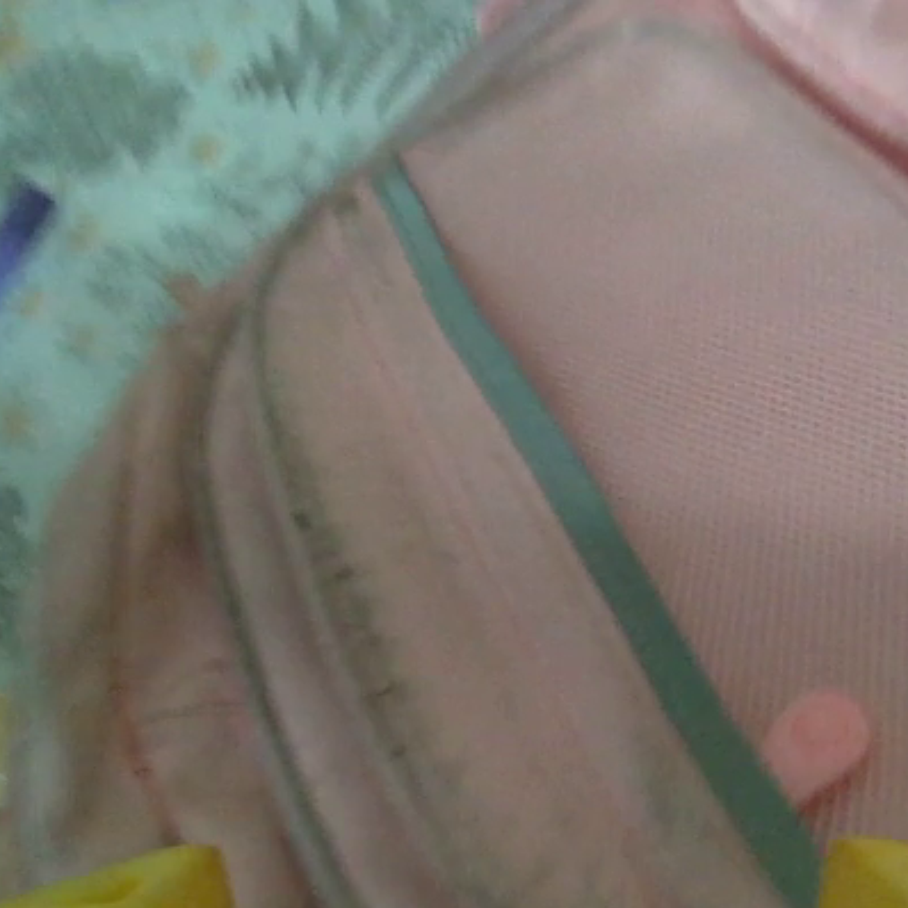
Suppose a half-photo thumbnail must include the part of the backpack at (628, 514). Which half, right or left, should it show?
right
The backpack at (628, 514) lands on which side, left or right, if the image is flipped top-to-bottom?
right
